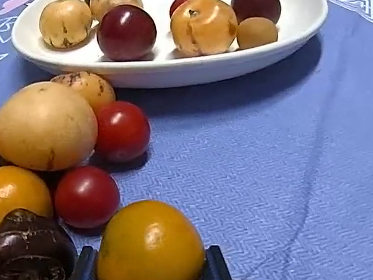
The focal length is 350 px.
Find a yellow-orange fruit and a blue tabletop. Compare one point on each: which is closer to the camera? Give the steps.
Yellow-orange fruit: at (150, 254), depth: about 10.4 cm
Blue tabletop: at (353, 194), depth: about 14.5 cm
Comparison: 10.4 < 14.5
Closer: yellow-orange fruit
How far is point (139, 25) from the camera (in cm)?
21.1
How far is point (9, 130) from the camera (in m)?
0.135
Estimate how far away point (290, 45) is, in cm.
18.0
